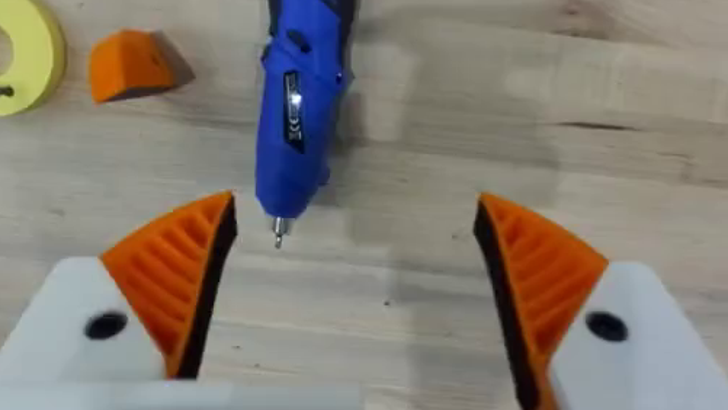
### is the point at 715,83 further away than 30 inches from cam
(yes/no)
No

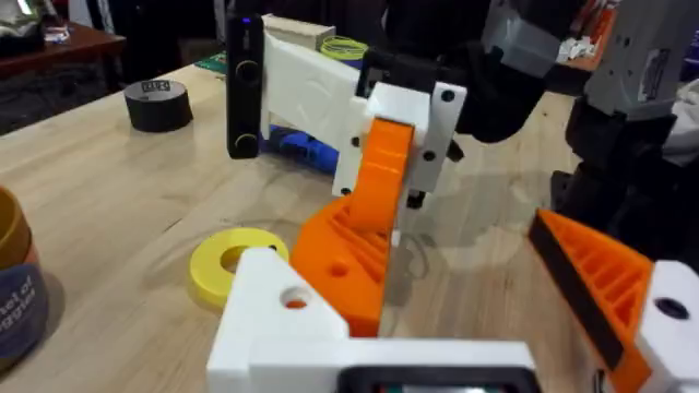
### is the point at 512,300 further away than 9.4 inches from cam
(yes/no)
Yes

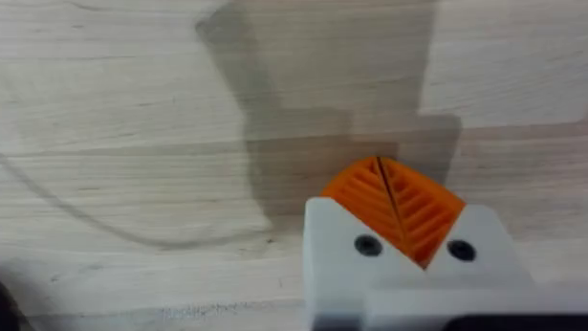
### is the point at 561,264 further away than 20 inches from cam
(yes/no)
No

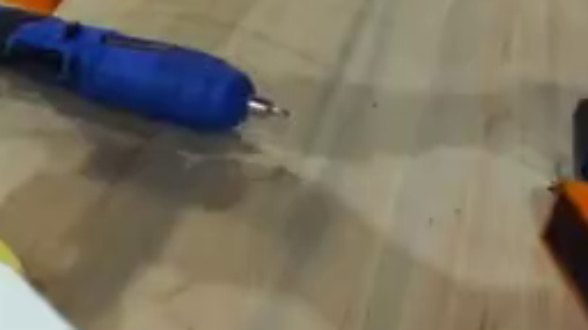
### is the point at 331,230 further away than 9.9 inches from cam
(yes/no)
Yes

